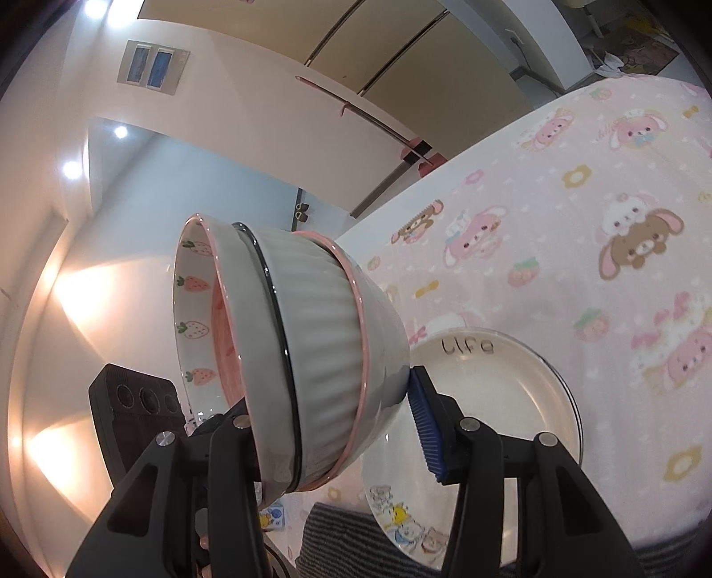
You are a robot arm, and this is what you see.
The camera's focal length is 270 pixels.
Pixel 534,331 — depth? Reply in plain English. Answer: Along the camera's viewing axis, pixel 534,331 is 18.0 cm out.
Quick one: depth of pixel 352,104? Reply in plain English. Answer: Pixel 352,104 has a depth from the camera of 106.4 cm.
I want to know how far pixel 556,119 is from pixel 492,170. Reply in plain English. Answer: The estimated distance from pixel 492,170 to pixel 556,119 is 10.6 cm.
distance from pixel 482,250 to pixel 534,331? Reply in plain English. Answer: The estimated distance from pixel 534,331 to pixel 482,250 is 9.8 cm.
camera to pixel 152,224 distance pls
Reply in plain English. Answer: Relative to the camera, pixel 152,224 sits at a depth of 212.7 cm.
